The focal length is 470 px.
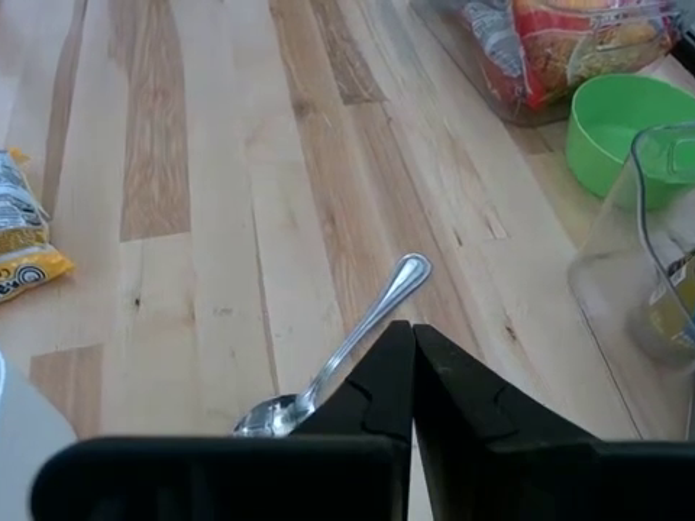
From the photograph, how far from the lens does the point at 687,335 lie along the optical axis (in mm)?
249

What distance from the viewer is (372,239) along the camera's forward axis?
329 millimetres

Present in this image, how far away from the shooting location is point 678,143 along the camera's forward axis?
0.26m

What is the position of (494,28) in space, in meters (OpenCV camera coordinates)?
(0.128, -0.202, 0.403)

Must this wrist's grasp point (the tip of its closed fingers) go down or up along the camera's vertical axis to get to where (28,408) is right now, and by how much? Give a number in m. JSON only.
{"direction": "down", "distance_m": 0.041}

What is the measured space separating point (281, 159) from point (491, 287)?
186mm

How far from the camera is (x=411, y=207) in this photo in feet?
1.14

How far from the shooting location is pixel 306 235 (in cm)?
32.9

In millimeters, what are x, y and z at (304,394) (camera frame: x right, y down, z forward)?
(-23, 75, 262)

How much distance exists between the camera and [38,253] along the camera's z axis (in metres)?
0.29

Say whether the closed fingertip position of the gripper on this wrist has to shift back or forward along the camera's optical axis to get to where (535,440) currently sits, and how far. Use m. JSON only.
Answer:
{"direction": "back", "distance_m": 0.053}

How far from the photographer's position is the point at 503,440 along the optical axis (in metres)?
0.06

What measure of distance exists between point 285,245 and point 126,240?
0.11 meters

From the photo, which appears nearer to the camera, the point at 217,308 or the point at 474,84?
the point at 217,308

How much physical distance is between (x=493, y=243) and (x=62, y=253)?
0.949ft

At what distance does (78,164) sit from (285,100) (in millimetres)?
170

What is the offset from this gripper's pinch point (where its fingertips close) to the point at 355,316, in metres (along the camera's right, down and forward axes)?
(-0.011, 0.015, 0.186)

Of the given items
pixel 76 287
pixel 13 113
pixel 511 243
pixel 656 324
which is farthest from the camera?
pixel 13 113

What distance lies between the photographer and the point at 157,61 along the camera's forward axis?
1.433 feet

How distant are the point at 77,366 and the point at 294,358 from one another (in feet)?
0.40

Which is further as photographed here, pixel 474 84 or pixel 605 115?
pixel 474 84

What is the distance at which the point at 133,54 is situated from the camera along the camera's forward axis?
0.44m

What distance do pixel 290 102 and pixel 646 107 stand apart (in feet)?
0.99

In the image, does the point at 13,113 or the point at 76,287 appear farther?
the point at 13,113

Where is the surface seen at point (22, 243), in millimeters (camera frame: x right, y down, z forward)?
(-190, -10, 283)

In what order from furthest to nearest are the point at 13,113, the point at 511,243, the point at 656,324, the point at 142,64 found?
the point at 142,64 → the point at 13,113 → the point at 511,243 → the point at 656,324

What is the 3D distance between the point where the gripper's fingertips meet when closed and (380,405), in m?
0.04
